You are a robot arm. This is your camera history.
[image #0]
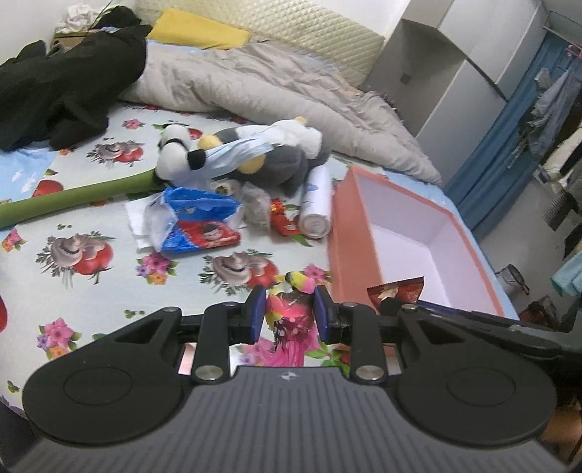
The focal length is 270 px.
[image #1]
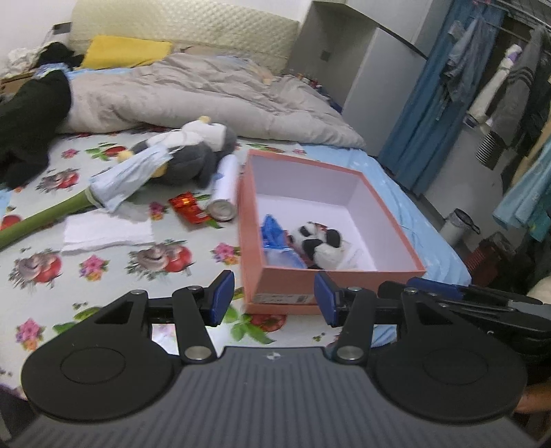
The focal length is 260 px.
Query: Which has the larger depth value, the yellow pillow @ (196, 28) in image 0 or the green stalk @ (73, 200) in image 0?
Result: The yellow pillow
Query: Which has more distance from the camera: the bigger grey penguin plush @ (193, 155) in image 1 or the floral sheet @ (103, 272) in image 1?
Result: The bigger grey penguin plush
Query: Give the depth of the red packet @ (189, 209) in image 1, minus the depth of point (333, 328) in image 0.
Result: 42.4 centimetres
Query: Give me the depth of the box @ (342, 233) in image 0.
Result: 48.0 centimetres
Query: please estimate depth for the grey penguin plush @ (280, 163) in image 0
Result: 47.3 centimetres
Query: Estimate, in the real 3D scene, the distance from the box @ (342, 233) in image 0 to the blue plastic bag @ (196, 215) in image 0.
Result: 25.0 centimetres
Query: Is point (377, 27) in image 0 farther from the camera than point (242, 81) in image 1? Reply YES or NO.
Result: YES
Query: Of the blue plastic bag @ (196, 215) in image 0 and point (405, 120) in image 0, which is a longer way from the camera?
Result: Point (405, 120) in image 0
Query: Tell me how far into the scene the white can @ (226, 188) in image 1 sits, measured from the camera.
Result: 54.3 centimetres
